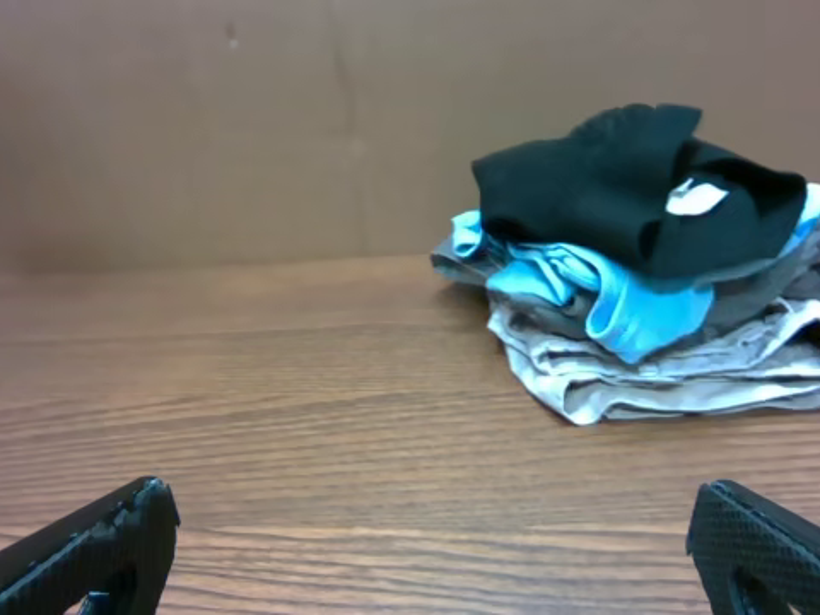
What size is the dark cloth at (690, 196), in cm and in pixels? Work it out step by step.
Physical span: about 21.2 cm
Edge pixels: (500, 150), (796, 222)
Span in pixels = sqrt((796 - 500)^2 + (222 - 150)^2) = 305 px
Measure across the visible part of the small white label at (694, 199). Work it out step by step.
Physical span: about 2.6 cm
Edge pixels: (669, 193), (714, 204)
Span in pixels = sqrt((714 - 669)^2 + (204 - 193)^2) = 46 px
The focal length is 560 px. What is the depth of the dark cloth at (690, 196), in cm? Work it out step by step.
Depth = focal length * physical span / span in pixels = 560 * 21.2 / 305 = 38.9 cm
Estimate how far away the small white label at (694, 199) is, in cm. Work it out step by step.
Depth = focal length * physical span / span in pixels = 560 * 2.6 / 46 = 31.7 cm
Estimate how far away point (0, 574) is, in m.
0.061
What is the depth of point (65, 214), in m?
0.624
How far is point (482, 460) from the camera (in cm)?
33.9
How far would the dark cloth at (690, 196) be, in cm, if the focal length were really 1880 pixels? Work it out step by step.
Depth = focal length * physical span / span in pixels = 1880 * 21.2 / 305 = 130.7 cm
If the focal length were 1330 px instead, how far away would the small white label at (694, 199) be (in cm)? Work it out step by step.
Depth = focal length * physical span / span in pixels = 1330 * 2.6 / 46 = 75.2 cm
